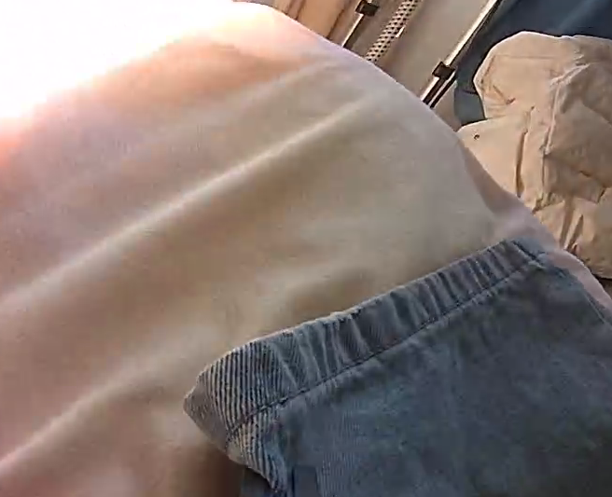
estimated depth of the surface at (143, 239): 172 millimetres
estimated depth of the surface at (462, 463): 166 millimetres
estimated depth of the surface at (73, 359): 139 millimetres
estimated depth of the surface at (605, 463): 185 millimetres
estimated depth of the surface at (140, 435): 131 millimetres
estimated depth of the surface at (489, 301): 204 millimetres
